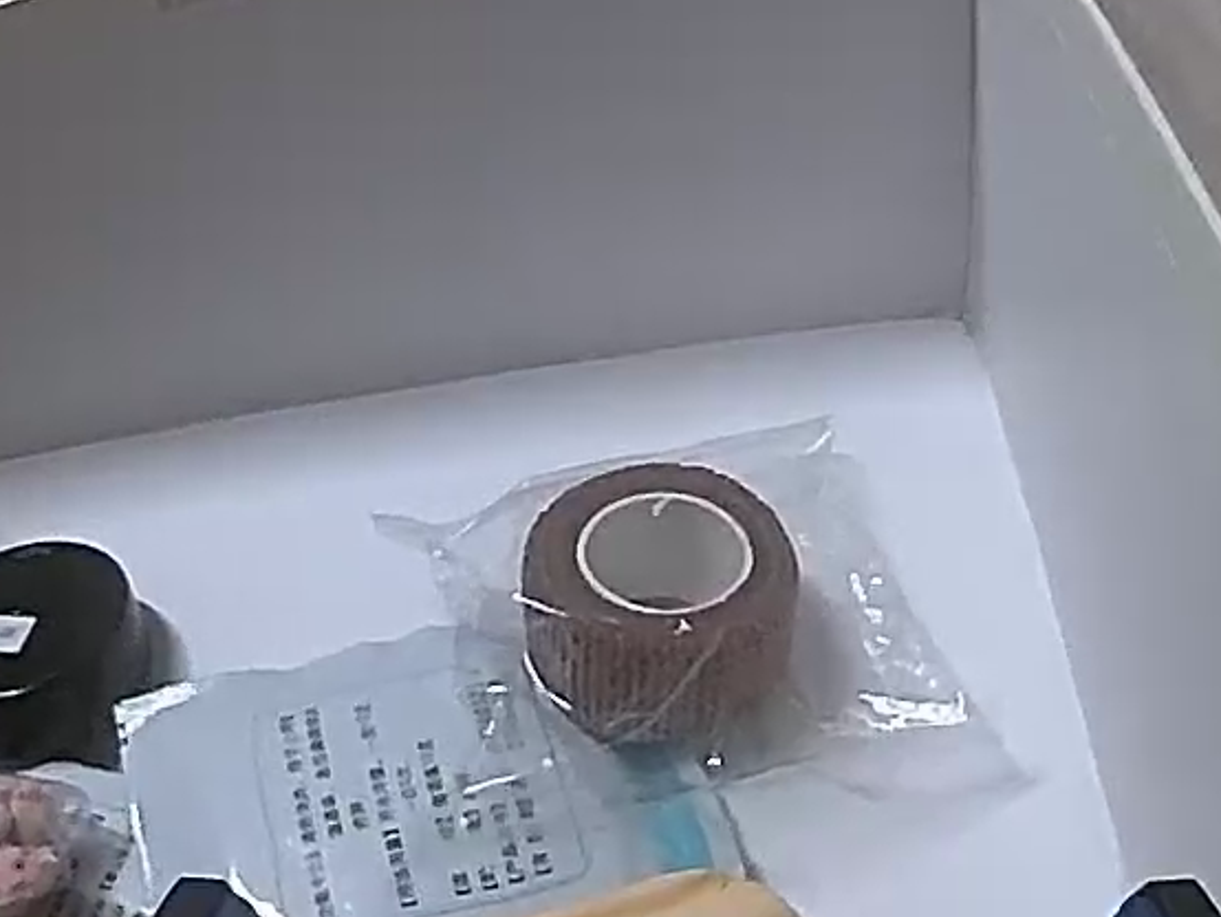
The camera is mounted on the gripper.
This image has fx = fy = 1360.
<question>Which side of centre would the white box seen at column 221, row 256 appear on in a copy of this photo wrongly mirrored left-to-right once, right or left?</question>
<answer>right</answer>
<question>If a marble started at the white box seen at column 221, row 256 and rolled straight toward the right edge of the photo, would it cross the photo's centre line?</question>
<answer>yes</answer>
